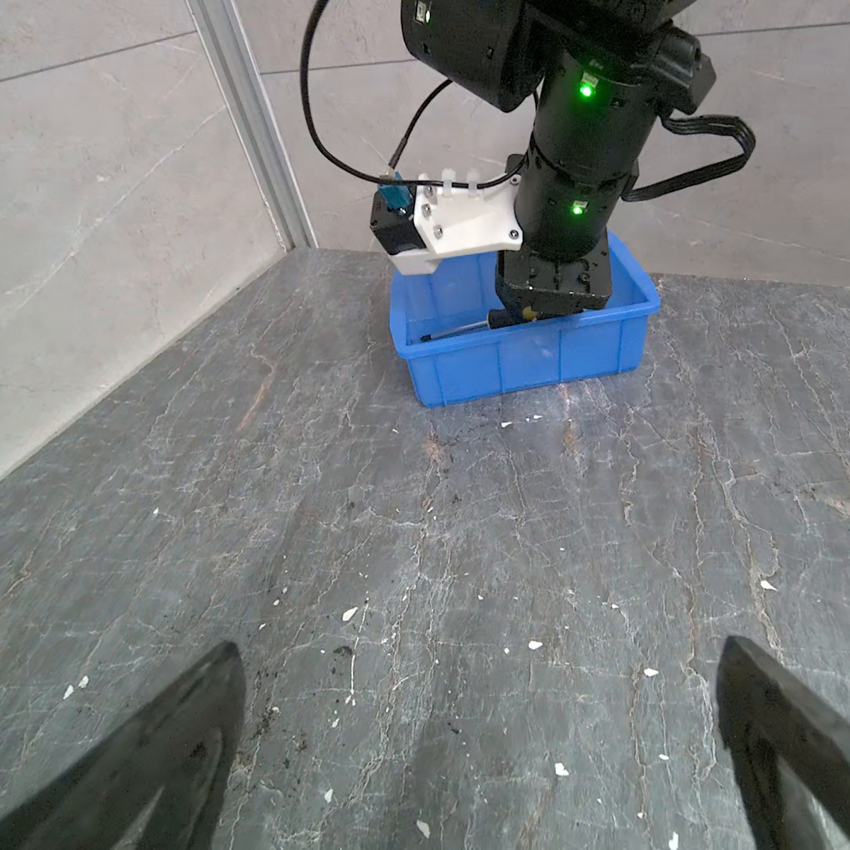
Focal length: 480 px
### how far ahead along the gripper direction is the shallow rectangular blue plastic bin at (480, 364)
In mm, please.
The along-axis distance from the fingertips to the shallow rectangular blue plastic bin works out to 271 mm.

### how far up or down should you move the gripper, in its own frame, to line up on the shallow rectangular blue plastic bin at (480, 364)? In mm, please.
In the end effector's frame, the vertical correction needed to align with the shallow rectangular blue plastic bin at (480, 364) is 43 mm down.

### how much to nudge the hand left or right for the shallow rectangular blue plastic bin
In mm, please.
The left/right gap between the gripper fingers and the shallow rectangular blue plastic bin measures 3 mm right.

